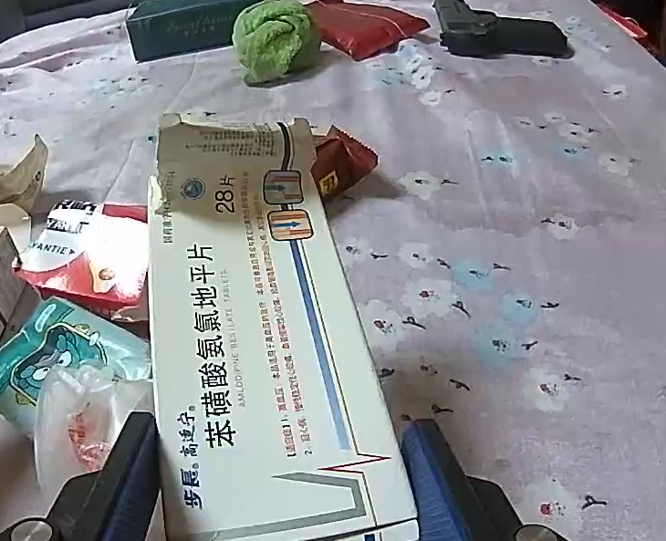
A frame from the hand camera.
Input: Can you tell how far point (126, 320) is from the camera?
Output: Approx. 228 millimeters.
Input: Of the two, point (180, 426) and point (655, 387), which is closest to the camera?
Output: Point (180, 426).
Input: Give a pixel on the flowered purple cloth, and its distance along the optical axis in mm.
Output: (609, 292), 229 millimeters
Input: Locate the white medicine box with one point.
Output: (263, 347)
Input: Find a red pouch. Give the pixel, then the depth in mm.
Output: (368, 23), 488 millimeters
